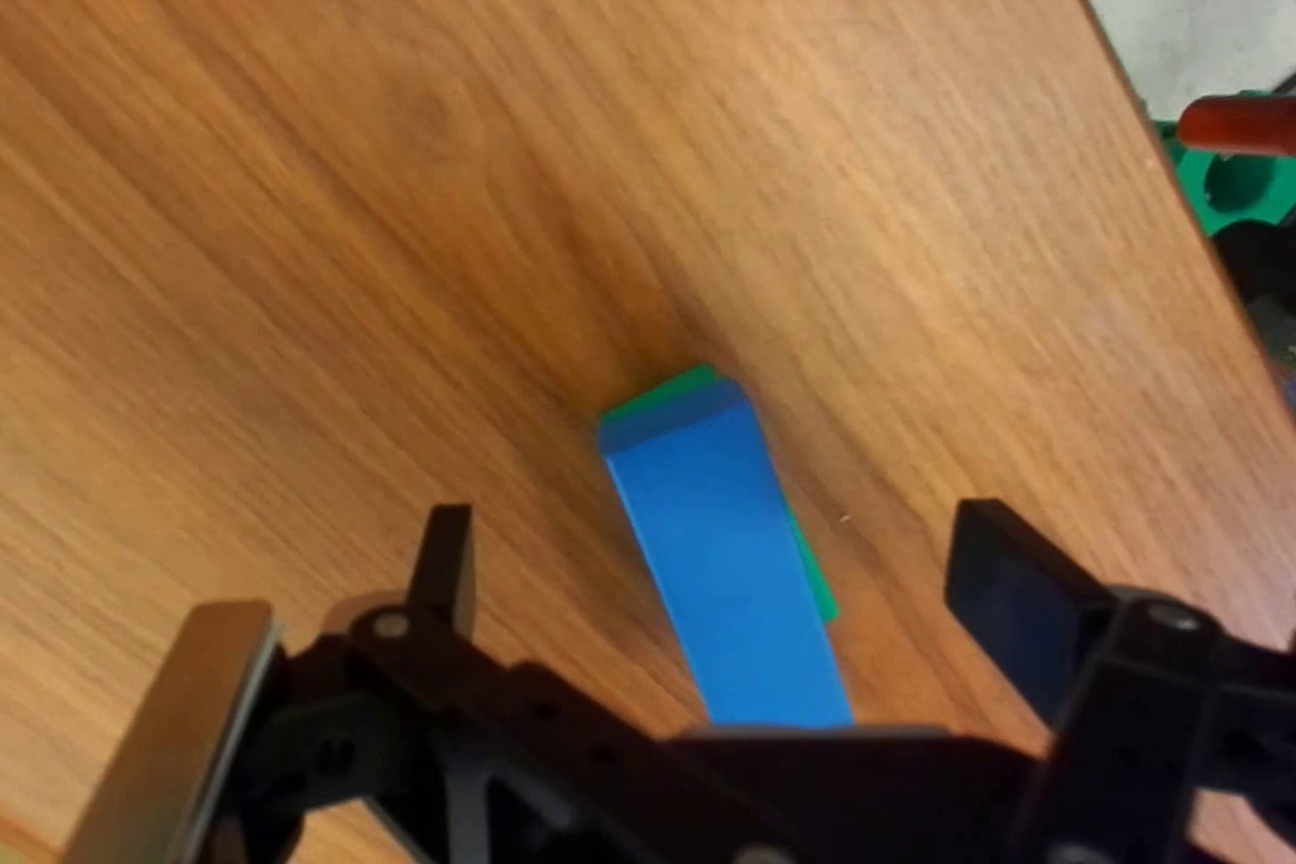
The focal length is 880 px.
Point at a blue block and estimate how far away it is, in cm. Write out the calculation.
Position in the image: (688, 457)
Edges: (662, 595), (797, 547)
Size in pixels = √((797 - 662)² + (595 - 547)²) = 143 px
Physical size ≈ 2.8 cm
Depth = focal length × physical size / size in pixels = 880 × 2.8 / 143 = 17.2 cm
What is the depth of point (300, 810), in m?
0.113
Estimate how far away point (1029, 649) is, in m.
0.135
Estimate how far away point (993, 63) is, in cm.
18.5
